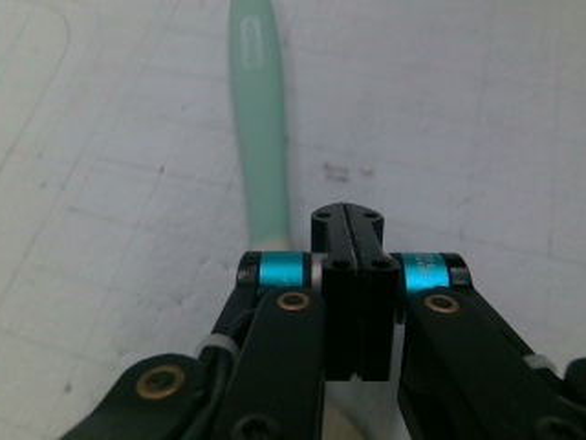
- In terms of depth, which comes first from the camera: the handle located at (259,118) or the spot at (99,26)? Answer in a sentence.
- It's the handle located at (259,118).
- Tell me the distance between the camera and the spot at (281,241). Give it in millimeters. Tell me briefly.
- Somewhere near 110 millimetres.
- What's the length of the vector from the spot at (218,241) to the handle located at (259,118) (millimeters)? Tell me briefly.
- Somewhere around 45 millimetres.
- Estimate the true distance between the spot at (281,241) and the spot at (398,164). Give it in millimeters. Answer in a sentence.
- It's about 45 millimetres.
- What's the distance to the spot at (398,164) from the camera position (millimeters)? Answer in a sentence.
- Its depth is about 124 millimetres.
